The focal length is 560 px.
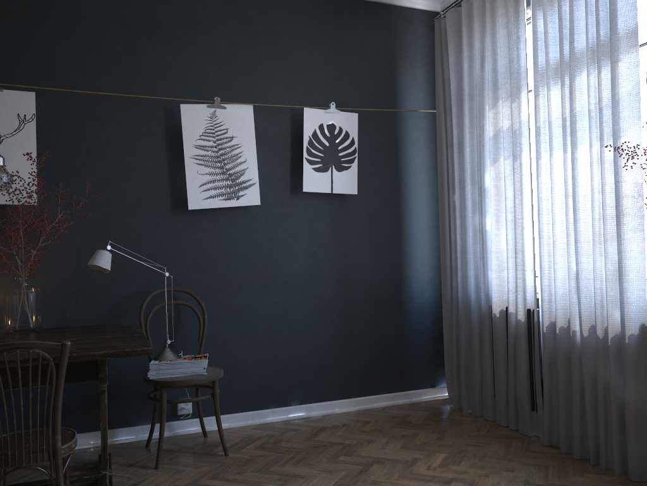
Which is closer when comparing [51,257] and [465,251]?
[51,257]

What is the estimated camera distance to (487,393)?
3597 mm

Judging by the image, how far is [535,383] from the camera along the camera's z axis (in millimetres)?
3237

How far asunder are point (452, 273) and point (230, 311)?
156cm

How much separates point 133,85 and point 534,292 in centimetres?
271

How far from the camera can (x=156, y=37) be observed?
354cm

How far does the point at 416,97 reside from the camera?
4228mm

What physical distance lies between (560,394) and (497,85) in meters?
1.88

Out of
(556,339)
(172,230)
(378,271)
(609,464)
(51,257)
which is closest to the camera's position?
(609,464)

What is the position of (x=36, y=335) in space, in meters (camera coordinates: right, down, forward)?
(-1.43, 0.42, 2.80)

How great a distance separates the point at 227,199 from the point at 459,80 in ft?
5.82

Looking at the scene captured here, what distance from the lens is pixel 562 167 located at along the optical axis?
2.98 m

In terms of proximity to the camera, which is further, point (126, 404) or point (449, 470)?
point (126, 404)

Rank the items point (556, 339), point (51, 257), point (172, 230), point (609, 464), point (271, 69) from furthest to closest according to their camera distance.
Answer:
point (271, 69)
point (172, 230)
point (51, 257)
point (556, 339)
point (609, 464)

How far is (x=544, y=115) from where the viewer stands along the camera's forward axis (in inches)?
121

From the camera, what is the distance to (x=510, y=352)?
3391 mm

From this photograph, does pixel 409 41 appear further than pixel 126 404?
Yes

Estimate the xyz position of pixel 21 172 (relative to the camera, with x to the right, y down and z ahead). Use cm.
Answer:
(-170, -45, 315)

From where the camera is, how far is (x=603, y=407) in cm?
273

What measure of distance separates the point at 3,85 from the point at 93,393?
6.02ft

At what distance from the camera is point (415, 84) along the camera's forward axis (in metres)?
4.23

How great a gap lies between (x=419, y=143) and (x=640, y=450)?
2.50 metres

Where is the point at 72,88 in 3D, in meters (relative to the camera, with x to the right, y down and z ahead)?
(-1.50, -0.98, 3.35)
